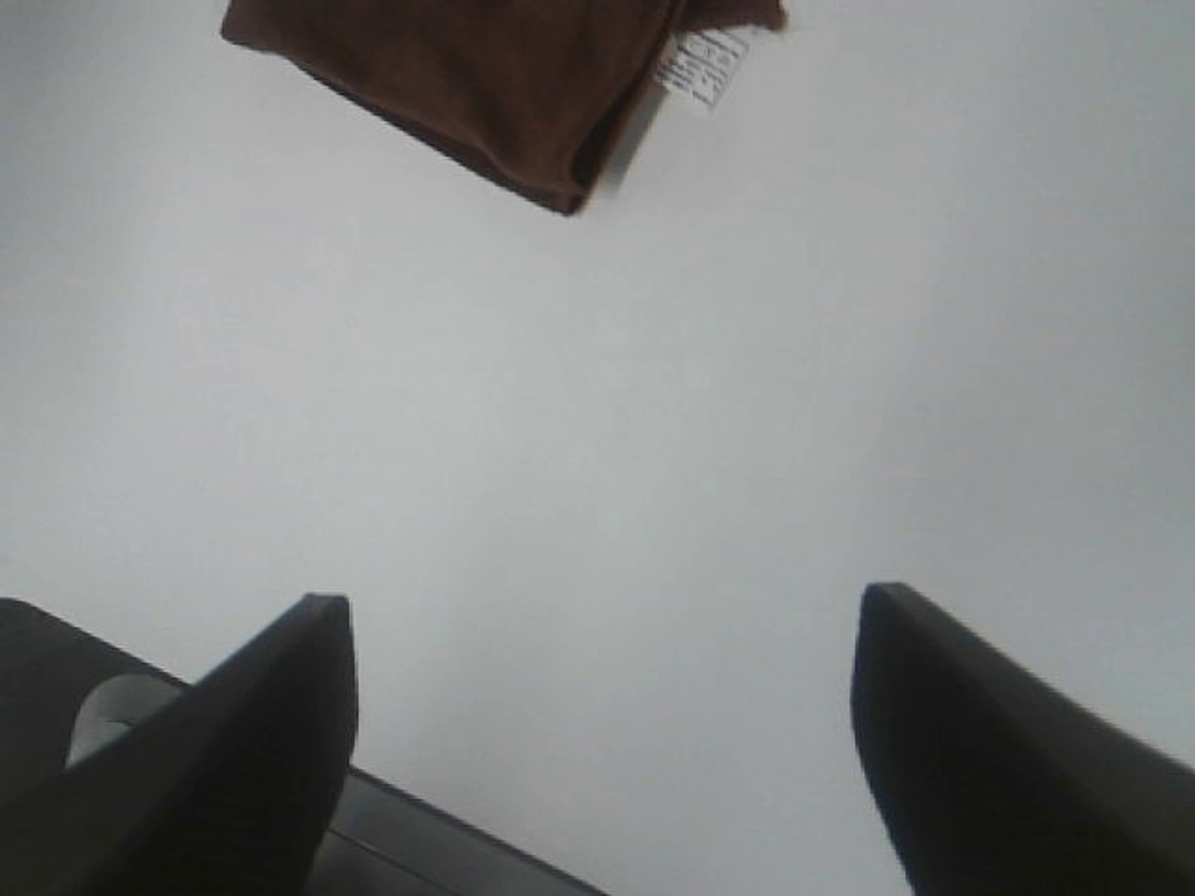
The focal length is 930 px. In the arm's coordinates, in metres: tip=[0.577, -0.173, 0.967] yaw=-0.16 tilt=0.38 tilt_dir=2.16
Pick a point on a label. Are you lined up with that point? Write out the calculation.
Label: pixel (699, 66)
Spot straight below the gripper: (743, 449)
Offset right in the image ≈ -0.019 m
Offset up in the image ≈ 0.134 m
Image right, in the arm's axes = (cos(yaw), sin(yaw)) = (cos(-0.16), sin(-0.16)) = (0.987, -0.159)
Image up, in the arm's axes = (-sin(yaw), cos(yaw)) = (0.159, 0.987)
Move = offset right × image right + offset up × image up = -0.019 × (0.987, -0.159) + 0.134 × (0.159, 0.987) = (0.003, 0.135) m
New position = tip + move = (0.577, -0.173) + (0.003, 0.135) = (0.580, -0.038) m
Distance to move = √(0.003² + 0.135²) = 0.135 m
Lined up (within 0.02 m)? 0.135 ≥ 0.02, so no
